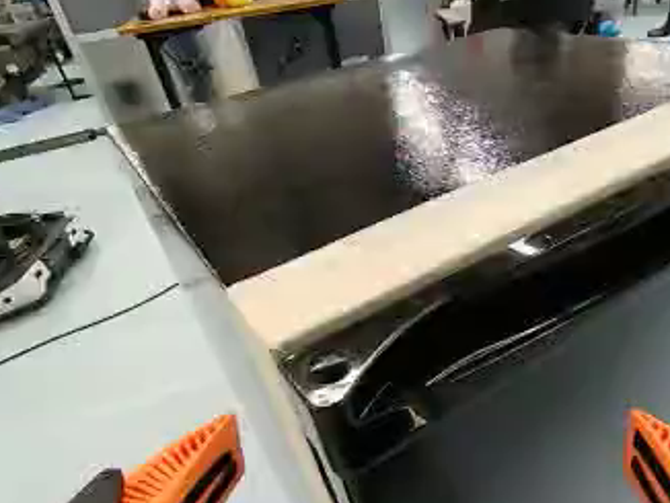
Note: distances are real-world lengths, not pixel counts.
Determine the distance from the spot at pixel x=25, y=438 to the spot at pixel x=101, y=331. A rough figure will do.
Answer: 0.4 m
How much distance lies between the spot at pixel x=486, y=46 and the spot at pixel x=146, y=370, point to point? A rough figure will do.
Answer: 1.3 m
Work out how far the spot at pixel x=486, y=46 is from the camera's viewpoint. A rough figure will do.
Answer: 0.5 m
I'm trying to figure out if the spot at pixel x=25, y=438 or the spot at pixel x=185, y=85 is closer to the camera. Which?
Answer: the spot at pixel x=25, y=438
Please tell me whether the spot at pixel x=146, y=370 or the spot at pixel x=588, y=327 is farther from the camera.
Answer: the spot at pixel x=146, y=370
